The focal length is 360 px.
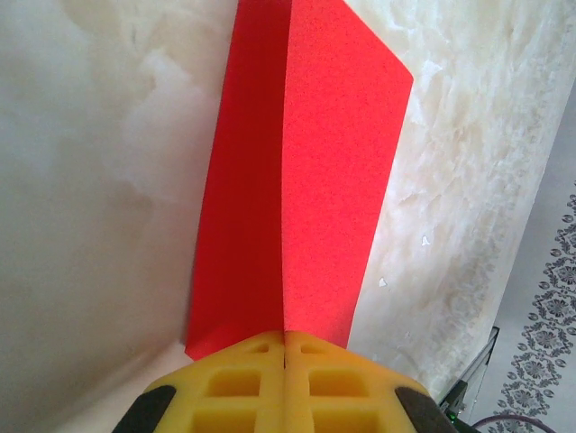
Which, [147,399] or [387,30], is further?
[387,30]

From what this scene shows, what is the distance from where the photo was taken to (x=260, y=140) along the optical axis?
0.085m

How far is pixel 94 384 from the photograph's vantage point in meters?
0.082

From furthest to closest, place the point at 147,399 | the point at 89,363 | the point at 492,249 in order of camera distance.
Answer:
the point at 492,249 > the point at 89,363 > the point at 147,399

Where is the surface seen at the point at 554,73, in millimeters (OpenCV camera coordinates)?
(295, -158, 395)

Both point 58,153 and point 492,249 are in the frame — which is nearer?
point 58,153

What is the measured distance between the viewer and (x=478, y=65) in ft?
0.697

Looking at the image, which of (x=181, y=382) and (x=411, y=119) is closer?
(x=181, y=382)

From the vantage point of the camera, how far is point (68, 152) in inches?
2.57

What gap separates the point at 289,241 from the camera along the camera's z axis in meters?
0.112

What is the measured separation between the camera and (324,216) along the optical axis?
11.8 centimetres

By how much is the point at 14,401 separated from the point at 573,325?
74.8 cm

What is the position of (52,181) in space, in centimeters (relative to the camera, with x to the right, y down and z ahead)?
(-4.4, -0.6, 6.5)

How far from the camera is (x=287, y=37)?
0.268 feet

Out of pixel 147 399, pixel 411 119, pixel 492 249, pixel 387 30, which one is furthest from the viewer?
pixel 492 249

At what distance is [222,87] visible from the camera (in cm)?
8.6

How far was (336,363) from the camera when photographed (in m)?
0.073

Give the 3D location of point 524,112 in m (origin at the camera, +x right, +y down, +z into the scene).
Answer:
(0.223, -0.098, 0.336)

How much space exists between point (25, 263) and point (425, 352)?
30.8 centimetres

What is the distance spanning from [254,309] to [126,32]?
0.223 feet

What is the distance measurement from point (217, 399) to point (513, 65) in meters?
0.309

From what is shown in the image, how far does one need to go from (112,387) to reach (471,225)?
29.9 centimetres

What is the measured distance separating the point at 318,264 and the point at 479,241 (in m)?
0.276
